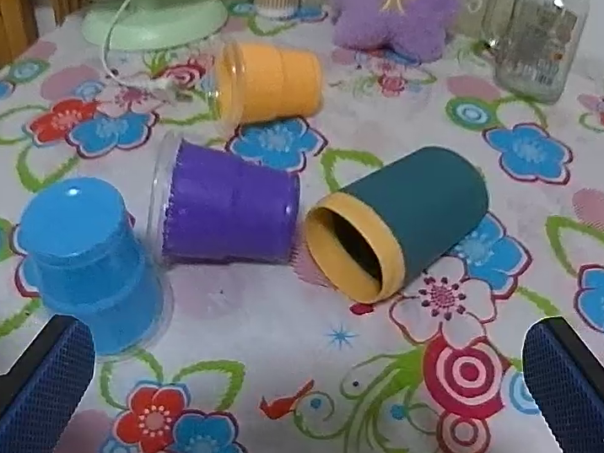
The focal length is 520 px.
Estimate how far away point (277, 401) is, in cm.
24.3
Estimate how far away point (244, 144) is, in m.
0.406
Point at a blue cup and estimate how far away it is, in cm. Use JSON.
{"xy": [88, 267], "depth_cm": 21.6}
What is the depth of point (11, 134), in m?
0.400
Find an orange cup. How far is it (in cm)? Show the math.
Position in the image: (261, 81)
Endpoints: (268, 43), (271, 119)
Apparent span = sqrt((271 - 268)^2 + (119 - 43)^2) = 76 px
Actual span ≈ 5.9 cm
Depth = focal length * actual span / apparent span = 520 * 5.9 / 76 = 40.4 cm
